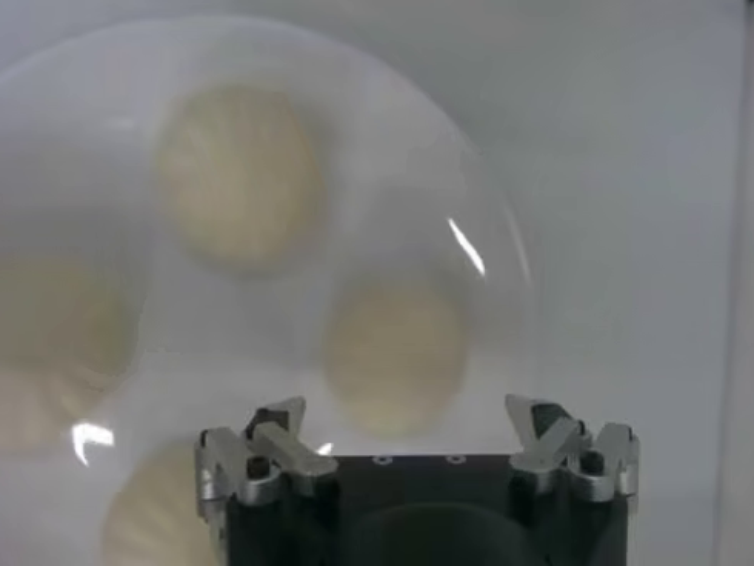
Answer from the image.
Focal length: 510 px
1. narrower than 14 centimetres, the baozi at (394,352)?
yep
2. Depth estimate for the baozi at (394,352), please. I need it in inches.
10.9 inches
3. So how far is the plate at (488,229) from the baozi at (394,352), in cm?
8.4 centimetres
